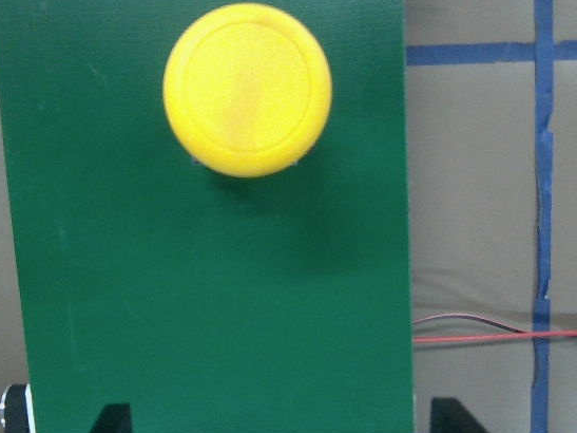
Check whether the round yellow cap sits less than 20cm away from the jaw tips.
A. No
B. Yes
B
